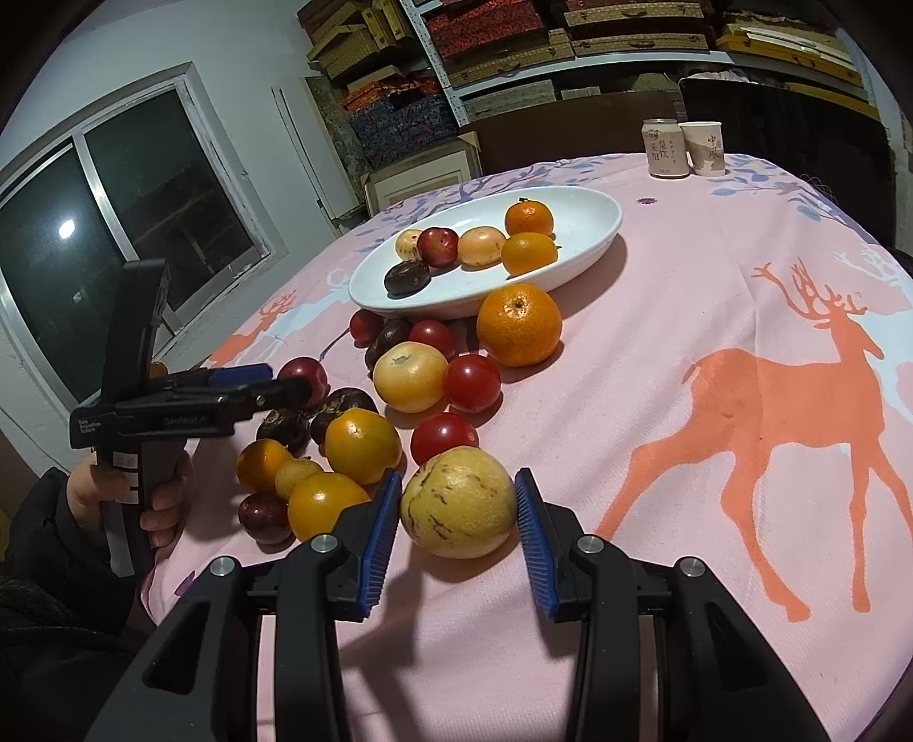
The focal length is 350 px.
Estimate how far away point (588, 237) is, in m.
0.272
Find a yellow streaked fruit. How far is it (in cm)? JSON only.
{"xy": [456, 503], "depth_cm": 10.0}
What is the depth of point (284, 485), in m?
0.162
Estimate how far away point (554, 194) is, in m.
0.334
